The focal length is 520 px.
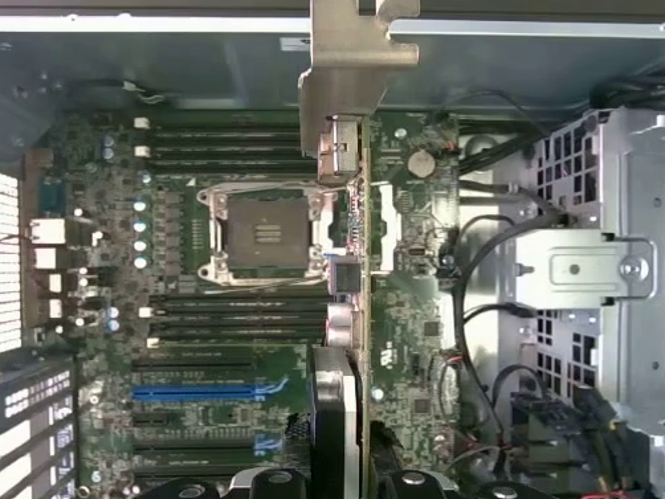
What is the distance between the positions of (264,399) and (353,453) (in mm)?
262

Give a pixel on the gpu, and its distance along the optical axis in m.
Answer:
(341, 396), 0.132 m

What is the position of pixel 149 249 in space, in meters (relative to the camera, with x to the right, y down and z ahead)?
(-0.135, 0.000, 0.379)

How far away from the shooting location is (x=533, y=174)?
0.416 metres

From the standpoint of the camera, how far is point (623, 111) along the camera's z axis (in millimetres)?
326

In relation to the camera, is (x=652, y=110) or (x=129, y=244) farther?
(x=129, y=244)

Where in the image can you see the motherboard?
(224,396)

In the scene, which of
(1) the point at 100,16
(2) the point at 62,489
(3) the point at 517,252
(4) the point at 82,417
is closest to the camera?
(1) the point at 100,16

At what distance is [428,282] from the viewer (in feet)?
1.291

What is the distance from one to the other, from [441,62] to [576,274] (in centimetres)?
14.9

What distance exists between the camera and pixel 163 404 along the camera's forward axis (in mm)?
376

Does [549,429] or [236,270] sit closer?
[549,429]

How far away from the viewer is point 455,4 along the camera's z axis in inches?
9.79

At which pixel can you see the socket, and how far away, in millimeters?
[265,236], 384 millimeters

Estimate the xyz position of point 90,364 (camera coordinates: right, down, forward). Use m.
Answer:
(-0.179, 0.085, 0.374)

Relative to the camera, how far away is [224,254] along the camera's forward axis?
0.380 m

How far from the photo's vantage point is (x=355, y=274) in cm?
14.4

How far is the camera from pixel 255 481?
10.2 centimetres

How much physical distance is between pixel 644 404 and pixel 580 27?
0.220 meters

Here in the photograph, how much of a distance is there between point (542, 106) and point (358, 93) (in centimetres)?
30.1
